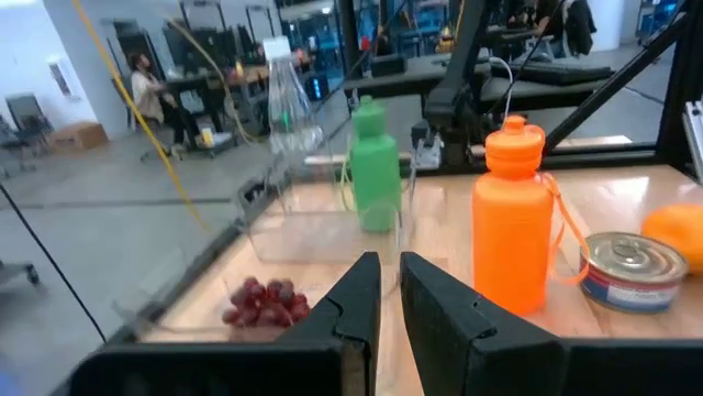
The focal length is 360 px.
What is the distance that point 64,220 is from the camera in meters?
3.18

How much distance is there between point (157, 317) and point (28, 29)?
6.69 m

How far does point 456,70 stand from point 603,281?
0.46m

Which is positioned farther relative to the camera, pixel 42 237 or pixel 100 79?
pixel 100 79

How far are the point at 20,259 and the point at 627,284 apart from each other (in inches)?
139.69

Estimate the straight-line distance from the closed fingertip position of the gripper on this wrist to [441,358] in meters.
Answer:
0.04

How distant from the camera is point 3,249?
278.7 cm

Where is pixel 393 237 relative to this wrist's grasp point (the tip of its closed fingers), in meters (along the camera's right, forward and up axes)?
(0.049, 0.424, -0.033)

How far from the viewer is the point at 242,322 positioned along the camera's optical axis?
1.177ft

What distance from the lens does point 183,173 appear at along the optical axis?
3915 mm

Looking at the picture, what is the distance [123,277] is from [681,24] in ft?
8.57

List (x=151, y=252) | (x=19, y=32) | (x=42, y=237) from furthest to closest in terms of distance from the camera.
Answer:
(x=19, y=32)
(x=42, y=237)
(x=151, y=252)

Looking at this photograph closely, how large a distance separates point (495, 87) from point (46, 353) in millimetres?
2234

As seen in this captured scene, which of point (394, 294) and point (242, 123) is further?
point (242, 123)

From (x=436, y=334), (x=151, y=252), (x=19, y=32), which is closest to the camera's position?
(x=436, y=334)

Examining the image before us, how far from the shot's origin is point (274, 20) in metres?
5.27

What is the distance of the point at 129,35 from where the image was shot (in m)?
4.75

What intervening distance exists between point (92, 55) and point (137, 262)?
4.70 m

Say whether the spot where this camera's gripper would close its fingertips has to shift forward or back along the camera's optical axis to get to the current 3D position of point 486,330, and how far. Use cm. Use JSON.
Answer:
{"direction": "back", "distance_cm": 4.9}

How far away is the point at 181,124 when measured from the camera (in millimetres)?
4324

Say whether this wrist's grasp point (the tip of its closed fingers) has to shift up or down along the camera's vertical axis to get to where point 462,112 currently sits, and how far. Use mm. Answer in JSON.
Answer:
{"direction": "up", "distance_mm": 186}

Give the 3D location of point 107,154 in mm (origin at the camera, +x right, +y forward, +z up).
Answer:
(-3637, 5185, 696)

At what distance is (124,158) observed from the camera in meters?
4.83

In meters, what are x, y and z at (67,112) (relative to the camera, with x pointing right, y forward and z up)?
(-4.341, 5.326, 1.349)

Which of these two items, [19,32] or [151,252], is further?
[19,32]

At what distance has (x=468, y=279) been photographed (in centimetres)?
42.0

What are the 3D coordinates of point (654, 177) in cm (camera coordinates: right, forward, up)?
(49.0, 57.5, 4.0)
